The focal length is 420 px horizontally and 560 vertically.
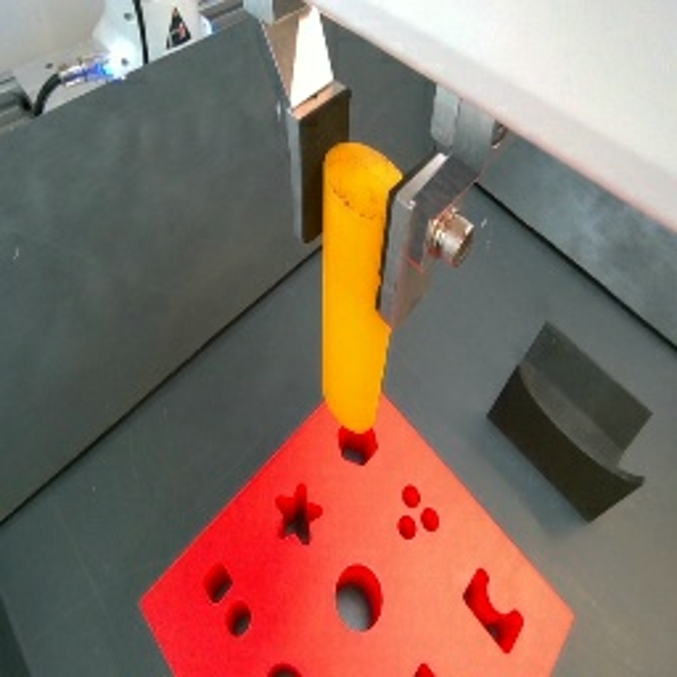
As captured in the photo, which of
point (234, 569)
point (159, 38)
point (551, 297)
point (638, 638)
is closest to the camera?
point (234, 569)

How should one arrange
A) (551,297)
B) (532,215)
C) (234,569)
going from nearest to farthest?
(234,569) → (551,297) → (532,215)

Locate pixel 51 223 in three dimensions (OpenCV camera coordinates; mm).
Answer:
(-240, -76, 353)

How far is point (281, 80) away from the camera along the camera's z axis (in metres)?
0.127

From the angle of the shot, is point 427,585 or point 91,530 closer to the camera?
point 427,585

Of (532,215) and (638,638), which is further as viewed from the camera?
(532,215)

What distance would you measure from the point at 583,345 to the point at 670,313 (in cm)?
10.4

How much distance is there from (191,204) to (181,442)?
179 millimetres

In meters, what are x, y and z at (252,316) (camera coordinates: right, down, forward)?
(-0.088, -0.021, 0.467)

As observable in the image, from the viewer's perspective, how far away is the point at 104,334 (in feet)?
1.257

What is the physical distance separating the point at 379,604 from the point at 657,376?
1.286ft

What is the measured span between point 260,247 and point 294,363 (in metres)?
0.109

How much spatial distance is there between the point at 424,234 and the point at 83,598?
0.360 metres

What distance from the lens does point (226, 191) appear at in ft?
1.442

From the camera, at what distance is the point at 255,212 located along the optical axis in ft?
1.517

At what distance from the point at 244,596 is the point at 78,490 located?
0.604 ft

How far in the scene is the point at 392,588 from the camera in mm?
305

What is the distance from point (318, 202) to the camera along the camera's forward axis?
0.513 feet

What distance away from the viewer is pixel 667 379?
469mm

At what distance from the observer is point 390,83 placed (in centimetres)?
53.2

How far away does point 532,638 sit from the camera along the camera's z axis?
11.67 inches

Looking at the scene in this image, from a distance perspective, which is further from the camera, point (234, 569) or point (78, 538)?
point (78, 538)

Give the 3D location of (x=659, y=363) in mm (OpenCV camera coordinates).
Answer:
(385, 19, 479)
